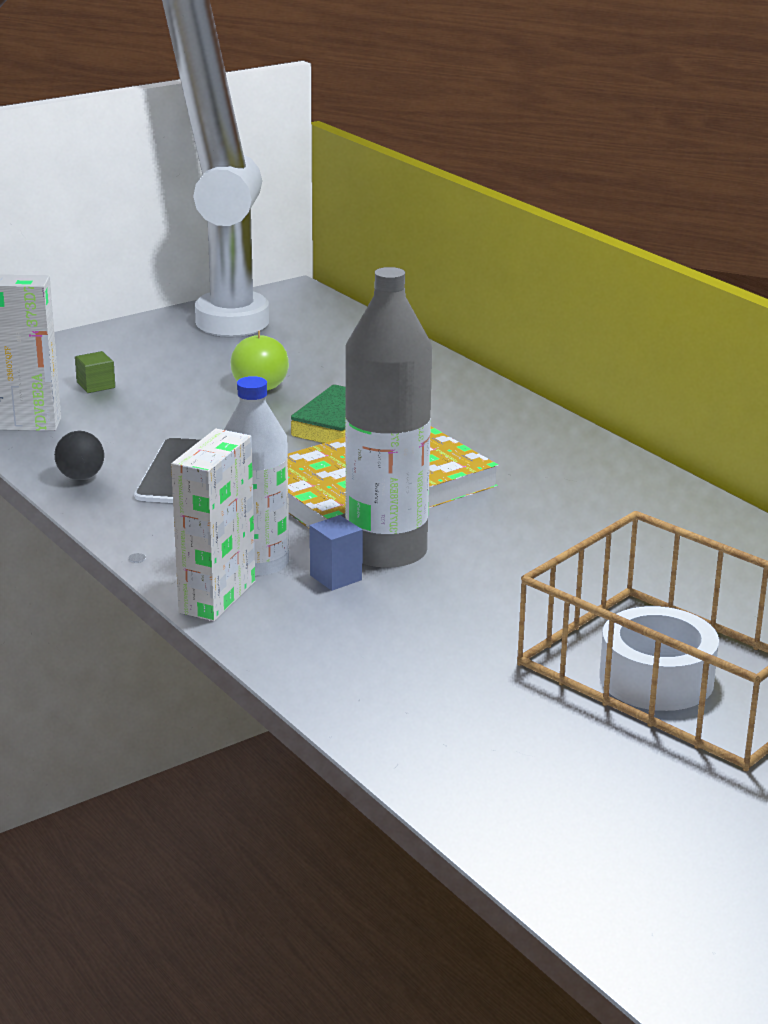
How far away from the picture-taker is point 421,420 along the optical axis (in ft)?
5.911

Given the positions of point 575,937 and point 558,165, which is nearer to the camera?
point 575,937

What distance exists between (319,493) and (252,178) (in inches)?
23.86

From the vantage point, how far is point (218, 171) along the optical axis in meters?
2.335

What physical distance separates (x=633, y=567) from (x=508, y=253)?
2.016ft

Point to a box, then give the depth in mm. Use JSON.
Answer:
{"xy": [213, 523], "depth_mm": 1715}

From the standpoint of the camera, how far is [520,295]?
2.268m

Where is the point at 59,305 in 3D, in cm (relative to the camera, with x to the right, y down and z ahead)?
(-44.6, -28.4, 243.5)

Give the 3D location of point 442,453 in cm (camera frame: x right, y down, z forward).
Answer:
(6.8, -6.8, 204.8)

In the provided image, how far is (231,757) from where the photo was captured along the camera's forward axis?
2.911 metres

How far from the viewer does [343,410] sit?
7.062 ft

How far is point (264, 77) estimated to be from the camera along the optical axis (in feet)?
8.161

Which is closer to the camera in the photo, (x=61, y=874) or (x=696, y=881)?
(x=696, y=881)

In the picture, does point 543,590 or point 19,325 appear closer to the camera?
point 543,590

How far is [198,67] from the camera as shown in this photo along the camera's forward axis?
2288 millimetres

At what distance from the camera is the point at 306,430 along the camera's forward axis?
213.5 cm

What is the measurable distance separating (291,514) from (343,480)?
2.80 inches

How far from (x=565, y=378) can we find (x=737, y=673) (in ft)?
2.594
